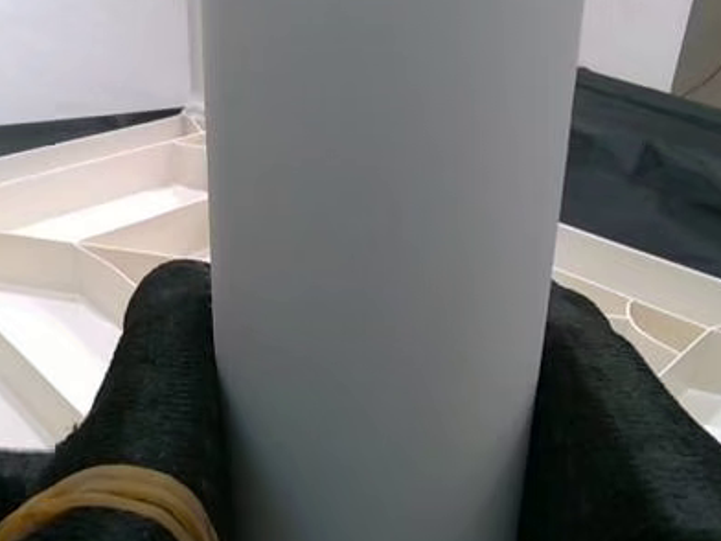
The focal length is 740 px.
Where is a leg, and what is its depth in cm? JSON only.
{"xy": [392, 218], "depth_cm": 6.0}
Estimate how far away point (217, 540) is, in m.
0.06
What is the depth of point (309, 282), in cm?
6.3
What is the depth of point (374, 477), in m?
0.07
